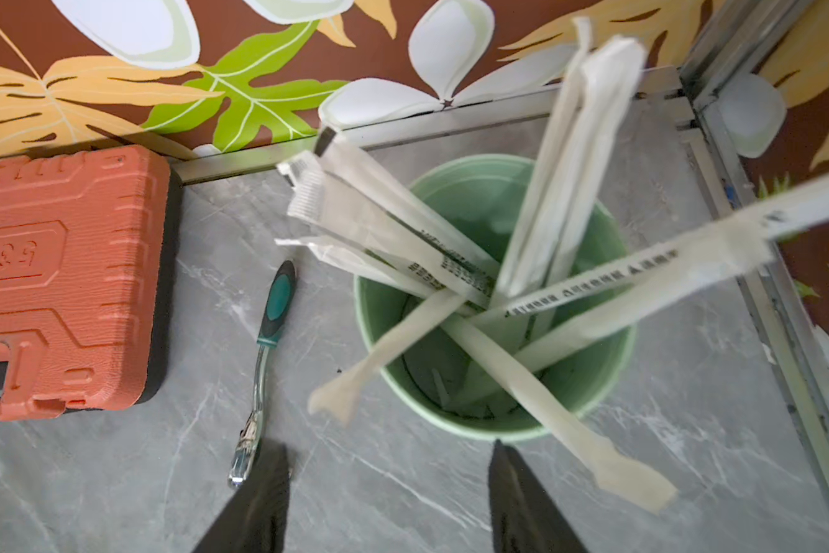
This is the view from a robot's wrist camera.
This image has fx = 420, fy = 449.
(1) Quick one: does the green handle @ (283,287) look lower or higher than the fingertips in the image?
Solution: In the image, the green handle @ (283,287) appears higher than the fingertips.
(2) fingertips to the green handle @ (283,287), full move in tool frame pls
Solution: Shift 2.9 in left, 3.4 in down and 8.1 in forward.
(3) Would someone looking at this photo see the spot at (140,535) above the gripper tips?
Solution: No.
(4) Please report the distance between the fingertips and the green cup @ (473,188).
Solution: It's 5.3 in.
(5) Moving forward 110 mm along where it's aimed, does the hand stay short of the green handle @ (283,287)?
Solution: Yes.
